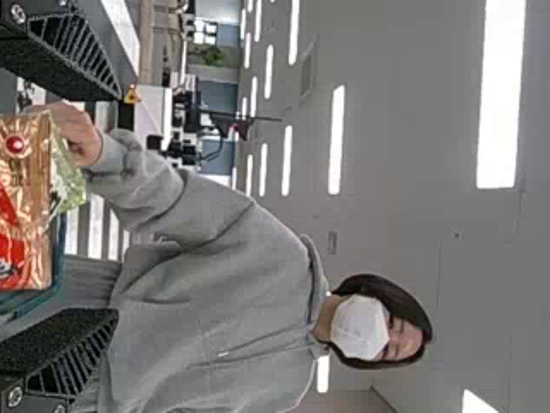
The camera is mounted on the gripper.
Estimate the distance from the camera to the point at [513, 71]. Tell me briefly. It's roughly 2.05 metres from the lens.
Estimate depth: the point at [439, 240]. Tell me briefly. Depth: 2.58 metres.
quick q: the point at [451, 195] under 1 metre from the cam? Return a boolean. False
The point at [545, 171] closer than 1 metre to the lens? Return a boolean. False
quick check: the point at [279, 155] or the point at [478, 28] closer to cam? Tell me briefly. Going with the point at [478, 28].
